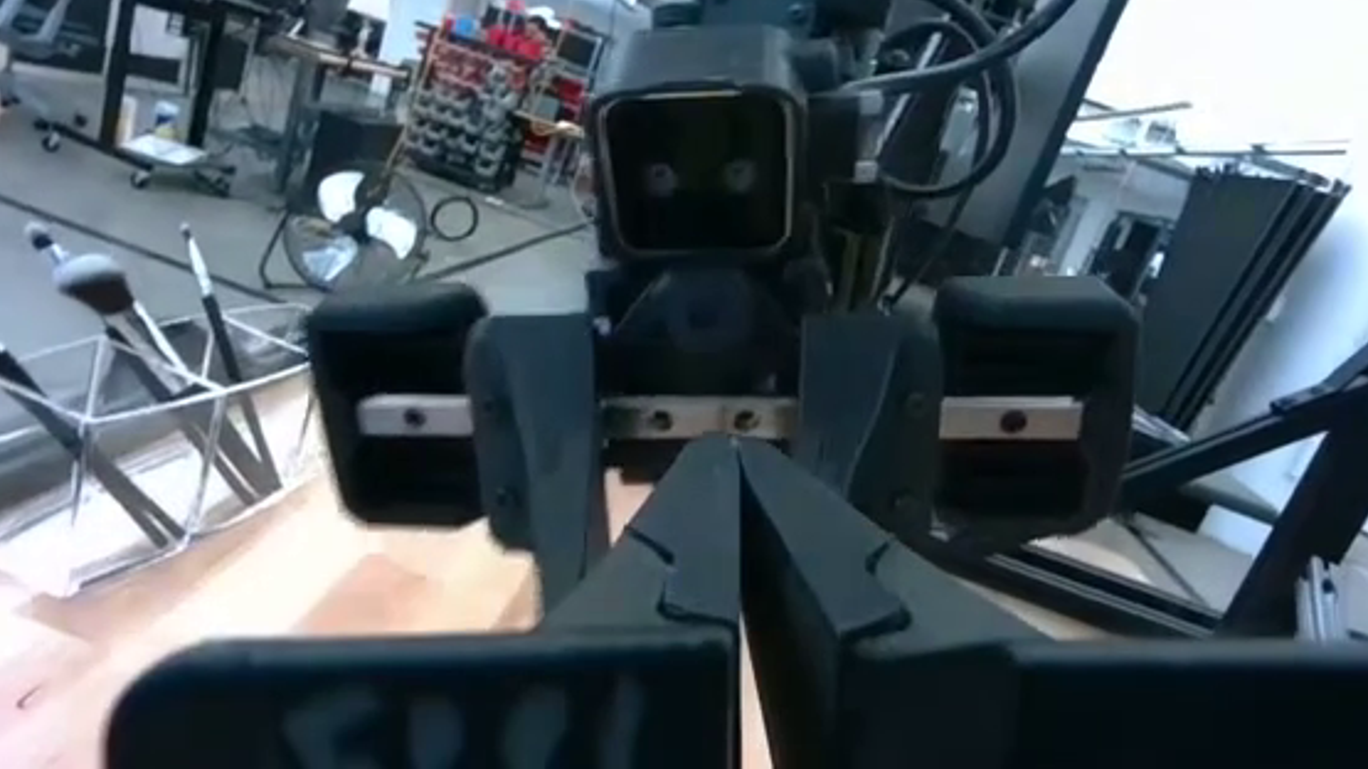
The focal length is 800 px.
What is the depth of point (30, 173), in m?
3.27
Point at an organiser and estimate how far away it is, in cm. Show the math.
Location: (134, 457)
Edge pixels: (115, 343), (159, 558)
Span in pixels = sqrt((159 - 115)^2 + (558 - 343)^2) = 219 px
True span ≈ 9.7 cm
Distance from the camera = focal length * true span / span in pixels = 800 * 9.7 / 219 = 35.4 cm
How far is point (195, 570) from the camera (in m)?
0.35
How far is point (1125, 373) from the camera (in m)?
0.17
